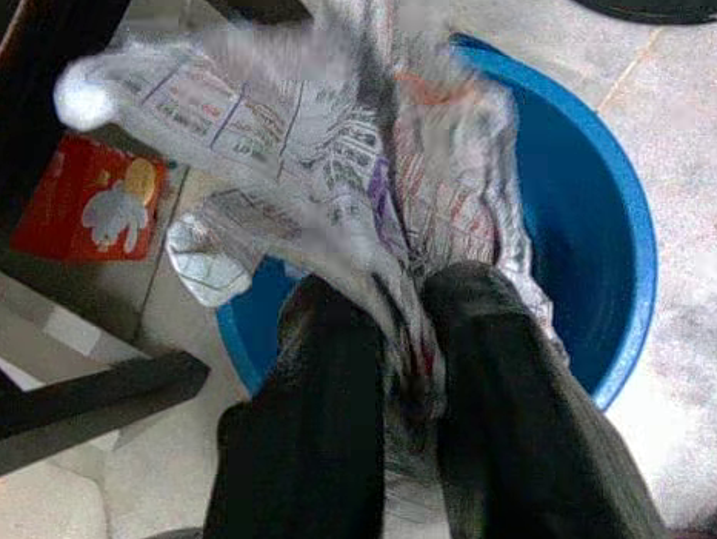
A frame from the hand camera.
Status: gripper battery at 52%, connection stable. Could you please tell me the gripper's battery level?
The gripper's battery level is 52%.
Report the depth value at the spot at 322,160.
about 4 in
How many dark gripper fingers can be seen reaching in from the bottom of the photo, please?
There are two dark gripper fingers.
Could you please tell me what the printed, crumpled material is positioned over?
The printed, crumpled material is over a blue round tub.
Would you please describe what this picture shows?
Two dark gripper fingers are at a crumpled, whitish printed material above a blue round tub on a light tiled floor, with a red item bearing a white figure lying to the left.
